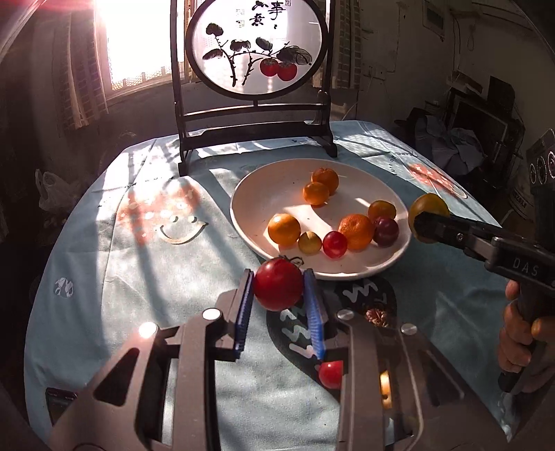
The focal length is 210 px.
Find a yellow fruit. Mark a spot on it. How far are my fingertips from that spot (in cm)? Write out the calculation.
Where the fingertips would meet: pixel (277, 275), depth ≈ 13.1 cm
Yellow fruit: pixel (284, 229), depth ≈ 24.1 cm
Forward = object depth - fingertip depth = 24.1 - 13.1 = 11.0 cm
Right of the fingertips ≈ 0.8 cm
Down from the fingertips ≈ -2.4 cm
Total distance = √(forward² + right² + down²) = √(11.0² + 0.8² + (-2.4)²) = 11.3 cm
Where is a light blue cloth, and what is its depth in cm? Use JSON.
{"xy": [112, 276], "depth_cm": 21.0}
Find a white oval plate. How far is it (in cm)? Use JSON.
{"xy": [272, 190], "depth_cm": 34.5}
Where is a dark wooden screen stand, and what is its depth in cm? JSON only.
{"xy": [291, 58], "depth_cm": 35.9}
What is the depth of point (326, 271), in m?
0.231
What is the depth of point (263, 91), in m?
0.409
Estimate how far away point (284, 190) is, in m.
0.351
